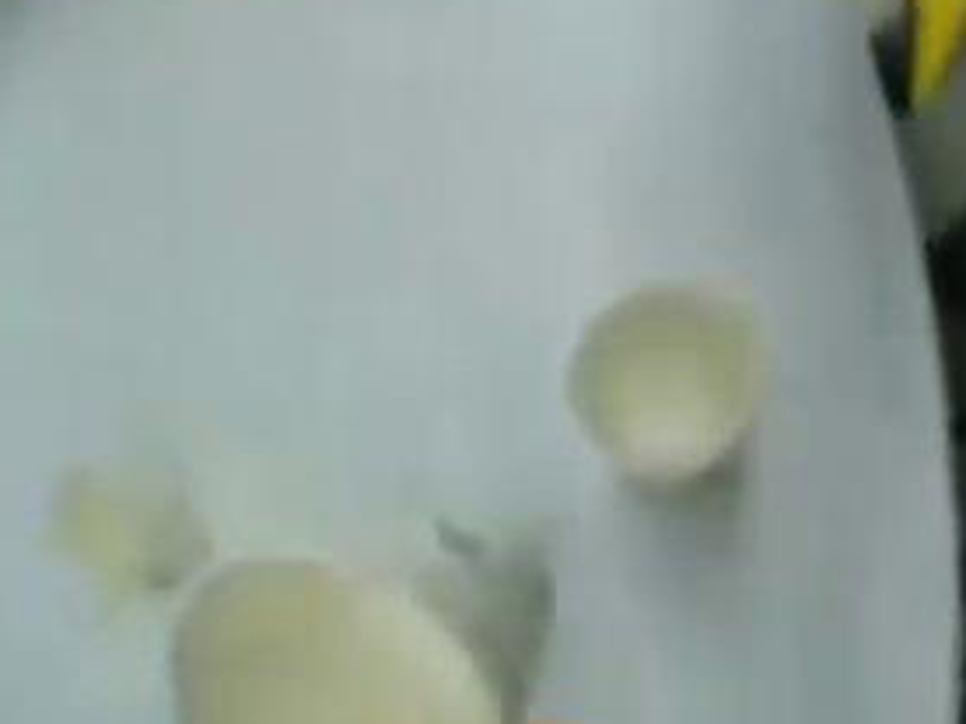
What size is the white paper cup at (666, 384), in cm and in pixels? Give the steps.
Physical span ≈ 7.8 cm
Edges: (666, 285), (666, 484)
Apparent span = 484 - 285 = 199 px
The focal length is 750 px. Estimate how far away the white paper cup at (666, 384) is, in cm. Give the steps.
Depth = focal length × physical span / apparent span = 750 × 7.8 / 199 = 29.4 cm
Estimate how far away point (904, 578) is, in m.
0.336
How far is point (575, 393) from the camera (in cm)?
29.2
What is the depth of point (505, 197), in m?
0.401
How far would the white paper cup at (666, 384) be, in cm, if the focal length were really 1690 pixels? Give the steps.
Depth = focal length × physical span / apparent span = 1690 × 7.8 / 199 = 66.2 cm
